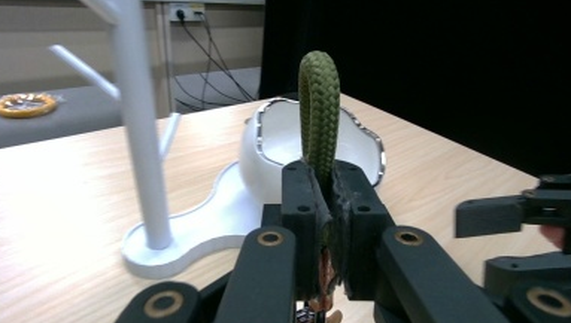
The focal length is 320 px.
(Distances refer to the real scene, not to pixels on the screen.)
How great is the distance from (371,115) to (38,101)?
2.012 meters

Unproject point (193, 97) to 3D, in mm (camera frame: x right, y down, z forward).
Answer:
(-521, -362, 1845)

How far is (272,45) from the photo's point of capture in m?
1.427

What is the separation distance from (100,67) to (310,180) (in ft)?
5.423

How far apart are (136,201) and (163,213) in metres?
0.099

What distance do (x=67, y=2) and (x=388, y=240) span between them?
1602mm

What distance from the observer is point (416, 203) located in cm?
38.2

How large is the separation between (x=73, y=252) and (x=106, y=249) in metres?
0.025

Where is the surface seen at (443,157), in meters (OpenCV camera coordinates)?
(0.246, -0.007, 0.495)

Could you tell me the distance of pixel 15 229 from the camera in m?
0.287

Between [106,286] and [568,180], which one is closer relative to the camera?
[568,180]

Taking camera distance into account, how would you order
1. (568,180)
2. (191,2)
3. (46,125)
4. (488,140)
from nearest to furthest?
(568,180)
(488,140)
(191,2)
(46,125)

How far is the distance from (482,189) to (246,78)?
5.953ft

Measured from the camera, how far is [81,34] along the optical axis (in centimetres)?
134.8

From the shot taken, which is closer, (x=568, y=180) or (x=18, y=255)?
(x=568, y=180)

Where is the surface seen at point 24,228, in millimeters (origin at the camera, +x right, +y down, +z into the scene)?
(-230, 59, 289)

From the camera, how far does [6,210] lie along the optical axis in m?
0.306

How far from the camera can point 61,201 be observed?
0.324 meters

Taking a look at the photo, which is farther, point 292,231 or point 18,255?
point 18,255

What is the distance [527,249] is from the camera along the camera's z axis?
1.080 ft

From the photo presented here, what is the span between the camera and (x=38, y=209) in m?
0.311

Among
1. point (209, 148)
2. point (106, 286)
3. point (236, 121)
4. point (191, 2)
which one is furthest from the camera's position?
point (191, 2)

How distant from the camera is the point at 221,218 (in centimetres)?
30.5
